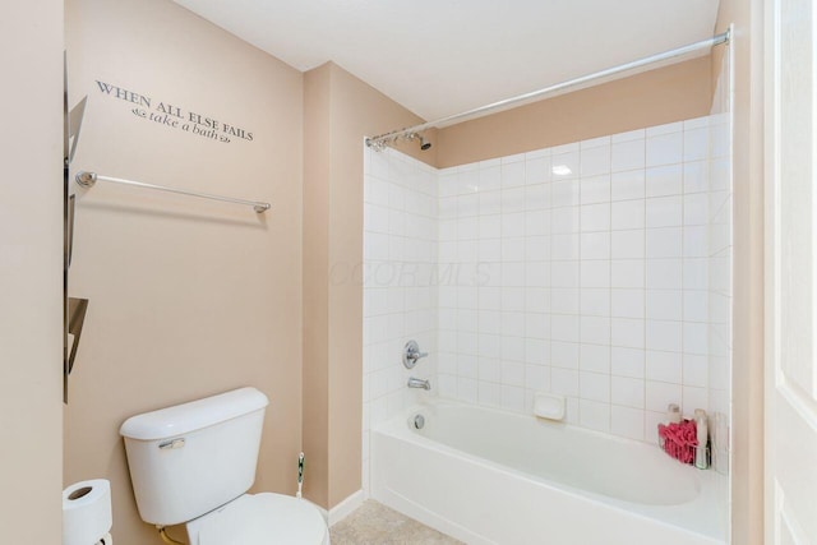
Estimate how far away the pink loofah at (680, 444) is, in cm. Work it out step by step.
Opposite edges: (684, 419), (684, 463)
Physical span ~ 21.5 cm
Span in pixels = 463 - 419 = 44 px
Focal length ~ 380 px
Distance from the camera = focal length * physical span / span in pixels = 380 * 21.5 / 44 = 185.7 cm
